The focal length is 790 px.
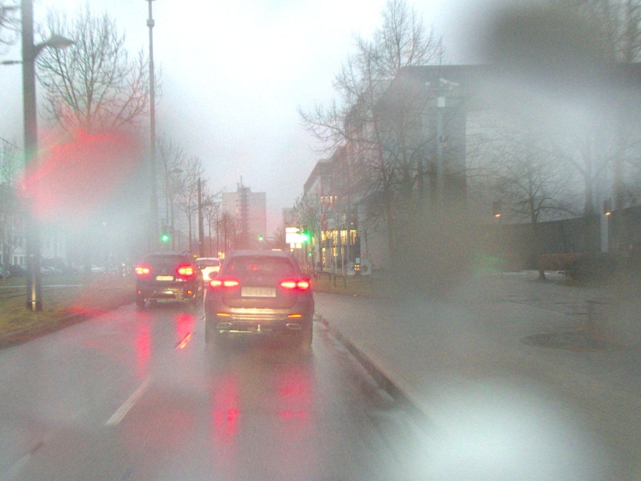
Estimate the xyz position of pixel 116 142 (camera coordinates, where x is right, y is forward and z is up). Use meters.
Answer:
(-7.06, 27.20, 3.23)

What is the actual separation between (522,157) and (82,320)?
19319mm

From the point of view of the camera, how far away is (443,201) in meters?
28.7

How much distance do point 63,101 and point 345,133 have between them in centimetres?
1085

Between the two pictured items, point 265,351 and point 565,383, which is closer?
point 565,383

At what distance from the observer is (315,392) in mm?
12599

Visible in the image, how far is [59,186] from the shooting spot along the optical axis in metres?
64.6

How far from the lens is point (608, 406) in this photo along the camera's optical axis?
7.83 metres

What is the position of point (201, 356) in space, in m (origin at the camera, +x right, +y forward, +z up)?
(-1.88, 12.40, -1.75)

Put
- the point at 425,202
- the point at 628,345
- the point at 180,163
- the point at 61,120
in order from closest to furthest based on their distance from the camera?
the point at 628,345, the point at 61,120, the point at 425,202, the point at 180,163

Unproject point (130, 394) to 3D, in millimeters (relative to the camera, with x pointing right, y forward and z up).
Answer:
(-2091, 8594, -1610)

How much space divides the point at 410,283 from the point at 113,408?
24.5m

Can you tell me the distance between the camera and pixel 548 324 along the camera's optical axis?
52.4 feet

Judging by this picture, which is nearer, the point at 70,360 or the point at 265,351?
the point at 70,360

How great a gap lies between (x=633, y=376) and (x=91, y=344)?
8666 mm

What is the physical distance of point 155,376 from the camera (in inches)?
391

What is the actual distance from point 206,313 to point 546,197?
26.9m

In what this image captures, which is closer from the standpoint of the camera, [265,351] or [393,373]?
[393,373]

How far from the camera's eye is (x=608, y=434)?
22.0 ft

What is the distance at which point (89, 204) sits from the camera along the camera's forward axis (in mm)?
25780

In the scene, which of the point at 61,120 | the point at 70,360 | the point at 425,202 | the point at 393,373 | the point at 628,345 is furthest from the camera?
the point at 425,202

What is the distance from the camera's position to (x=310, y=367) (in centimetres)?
1261

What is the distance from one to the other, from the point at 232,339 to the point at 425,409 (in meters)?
5.17
